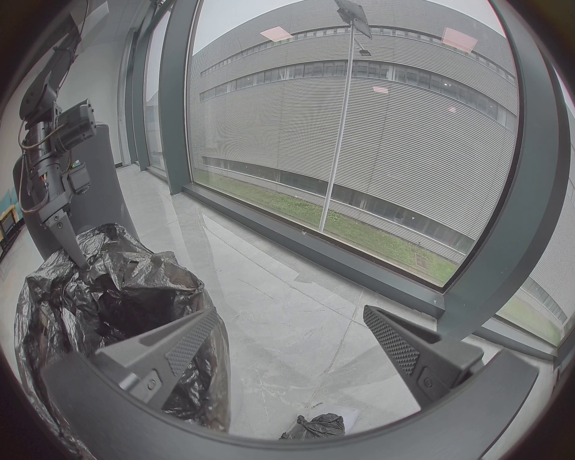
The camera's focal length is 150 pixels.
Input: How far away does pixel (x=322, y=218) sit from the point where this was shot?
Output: 0.510 m
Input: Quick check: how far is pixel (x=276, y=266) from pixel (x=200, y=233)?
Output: 0.340 m
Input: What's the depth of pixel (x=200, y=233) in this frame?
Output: 0.557 m
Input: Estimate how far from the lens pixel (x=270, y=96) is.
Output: 0.424 m
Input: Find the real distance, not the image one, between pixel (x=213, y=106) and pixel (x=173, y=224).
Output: 0.592 m
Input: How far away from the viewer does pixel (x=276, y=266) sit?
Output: 0.456 m
